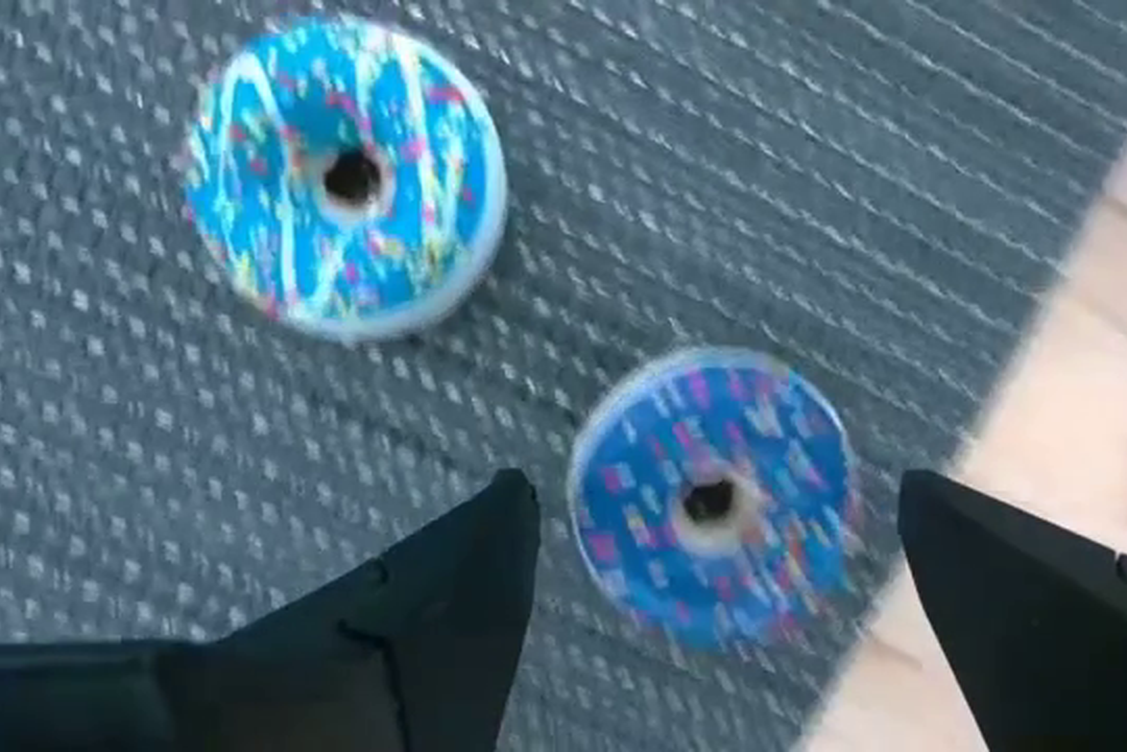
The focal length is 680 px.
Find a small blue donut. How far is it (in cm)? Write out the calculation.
Location: (347, 170)
Edges: (194, 126), (501, 233)
Apparent span = √((501 - 194)² + (233 - 126)²) = 325 px
Physical span ≈ 4.7 cm
Depth = focal length × physical span / apparent span = 680 × 4.7 / 325 = 9.8 cm
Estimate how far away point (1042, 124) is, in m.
0.12
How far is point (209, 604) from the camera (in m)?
0.12
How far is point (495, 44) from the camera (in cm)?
11.8
